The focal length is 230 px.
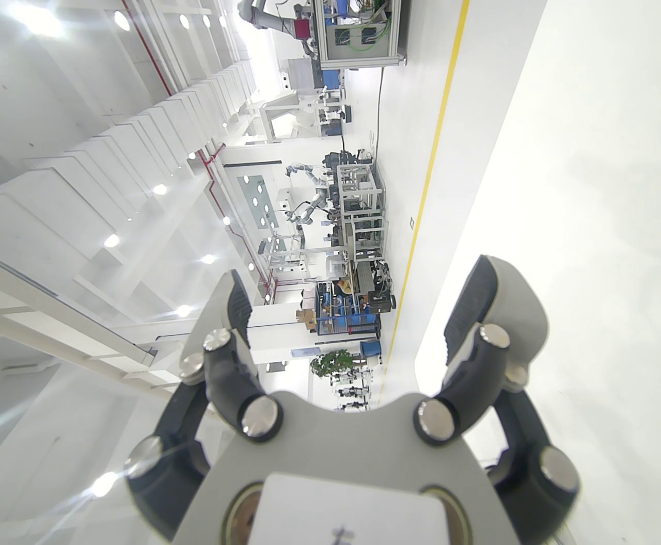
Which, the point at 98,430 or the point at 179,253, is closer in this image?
the point at 98,430

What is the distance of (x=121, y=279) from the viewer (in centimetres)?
378.9

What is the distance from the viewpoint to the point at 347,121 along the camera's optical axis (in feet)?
19.61

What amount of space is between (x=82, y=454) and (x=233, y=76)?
754.8cm

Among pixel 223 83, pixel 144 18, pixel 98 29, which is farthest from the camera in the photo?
pixel 223 83

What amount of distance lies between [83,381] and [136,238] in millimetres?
2328

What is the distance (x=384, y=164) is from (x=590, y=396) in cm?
386.3

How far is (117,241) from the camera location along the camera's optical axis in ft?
12.56

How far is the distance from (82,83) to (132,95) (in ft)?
2.59

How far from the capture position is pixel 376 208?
4013 mm

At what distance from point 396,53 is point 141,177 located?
4087mm

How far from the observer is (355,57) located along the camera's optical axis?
2372mm

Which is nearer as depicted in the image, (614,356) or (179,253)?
(614,356)

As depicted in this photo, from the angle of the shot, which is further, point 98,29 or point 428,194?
point 98,29

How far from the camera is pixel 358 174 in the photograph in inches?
163.90

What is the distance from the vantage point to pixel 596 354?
0.702 ft

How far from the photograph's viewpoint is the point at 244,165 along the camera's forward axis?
6.39 m

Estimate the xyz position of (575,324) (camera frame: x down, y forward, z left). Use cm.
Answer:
(7.0, 23.2, -22.7)

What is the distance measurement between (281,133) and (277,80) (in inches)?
49.93

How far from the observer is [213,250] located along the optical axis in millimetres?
6000

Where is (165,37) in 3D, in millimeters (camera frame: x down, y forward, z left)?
(-4152, 4390, 3532)

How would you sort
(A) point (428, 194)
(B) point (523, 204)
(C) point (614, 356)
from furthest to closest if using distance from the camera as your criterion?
(A) point (428, 194) > (B) point (523, 204) > (C) point (614, 356)

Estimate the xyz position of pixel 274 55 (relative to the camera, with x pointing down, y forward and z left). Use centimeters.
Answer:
(-499.2, 575.9, 188.2)
